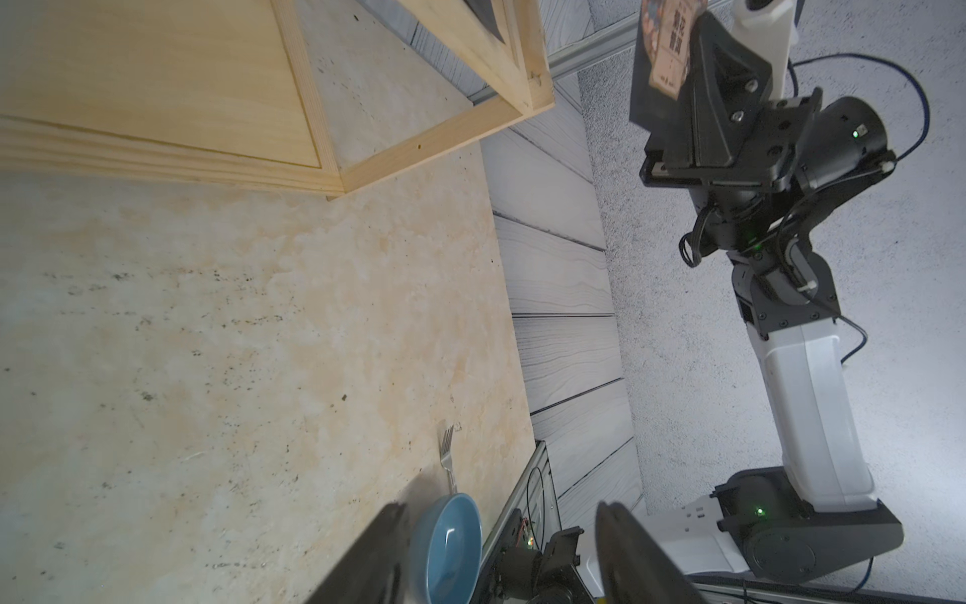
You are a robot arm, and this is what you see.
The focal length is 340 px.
need the TCP aimed at the blue bowl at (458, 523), camera frame up or down?
down
left/right distance from the fingertips to the blue bowl
Answer in cm.
left by 4
How far does the arm still need to advance before the fingertips are even with the blue bowl (cm)? Leave out the unit.
20
